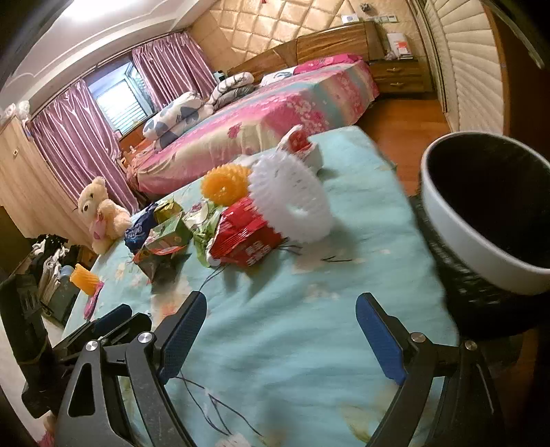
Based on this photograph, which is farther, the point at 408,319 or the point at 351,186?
the point at 351,186

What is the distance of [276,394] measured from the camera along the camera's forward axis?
0.107 metres

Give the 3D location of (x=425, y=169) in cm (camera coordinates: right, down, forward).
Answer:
(12.1, -5.6, 13.6)

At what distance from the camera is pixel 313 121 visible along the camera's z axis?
745mm

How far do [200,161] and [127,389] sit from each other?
2.820 feet

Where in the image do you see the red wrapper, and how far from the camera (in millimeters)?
(243, 237), 173 millimeters

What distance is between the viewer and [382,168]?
19.8 cm

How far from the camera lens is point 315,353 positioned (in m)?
0.117

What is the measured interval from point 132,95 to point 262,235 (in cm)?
341.7

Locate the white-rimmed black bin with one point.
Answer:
(481,240)

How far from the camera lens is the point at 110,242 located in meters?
0.453

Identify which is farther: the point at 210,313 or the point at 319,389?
the point at 210,313

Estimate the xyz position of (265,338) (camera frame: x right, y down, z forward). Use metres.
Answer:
(-0.009, 0.071, 0.137)

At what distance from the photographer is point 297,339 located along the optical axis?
128 millimetres

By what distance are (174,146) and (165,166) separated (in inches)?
6.24

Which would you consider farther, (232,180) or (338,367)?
(232,180)

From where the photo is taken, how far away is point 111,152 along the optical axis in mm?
1629

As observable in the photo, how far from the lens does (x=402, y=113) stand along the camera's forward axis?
1.131m

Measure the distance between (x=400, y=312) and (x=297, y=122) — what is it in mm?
743
